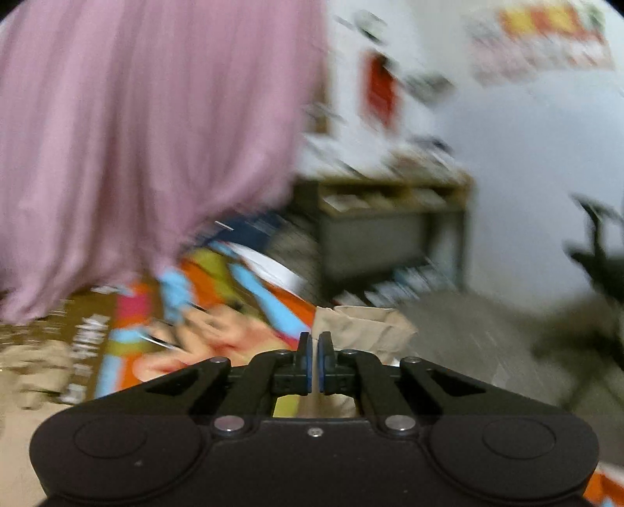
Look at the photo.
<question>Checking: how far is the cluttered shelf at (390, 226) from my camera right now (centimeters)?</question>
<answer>179.0 centimeters.</answer>
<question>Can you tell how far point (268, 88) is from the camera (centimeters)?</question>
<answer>119.1 centimeters.</answer>
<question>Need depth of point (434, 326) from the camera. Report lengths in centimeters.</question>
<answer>141.4 centimeters.</answer>
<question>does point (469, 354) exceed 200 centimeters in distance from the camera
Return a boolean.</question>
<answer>False</answer>
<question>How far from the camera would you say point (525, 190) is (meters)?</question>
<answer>1.270 meters.</answer>
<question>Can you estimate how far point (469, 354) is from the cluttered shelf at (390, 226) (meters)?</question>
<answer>0.937 meters.</answer>
